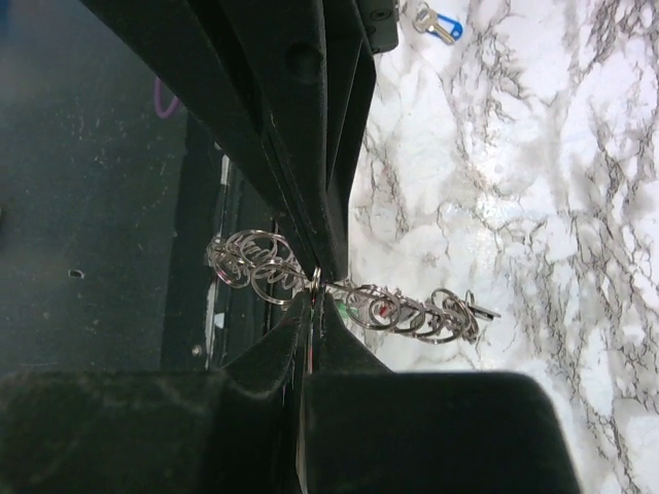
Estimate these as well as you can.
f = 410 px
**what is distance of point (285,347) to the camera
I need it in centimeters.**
Around 9.3 cm

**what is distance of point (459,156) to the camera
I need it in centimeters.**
Around 41.1 cm

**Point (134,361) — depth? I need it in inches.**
Around 18.3 in

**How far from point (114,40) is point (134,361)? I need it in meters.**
Around 0.426 m

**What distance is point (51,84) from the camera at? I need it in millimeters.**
Around 559 mm

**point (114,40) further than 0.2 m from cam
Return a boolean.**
True

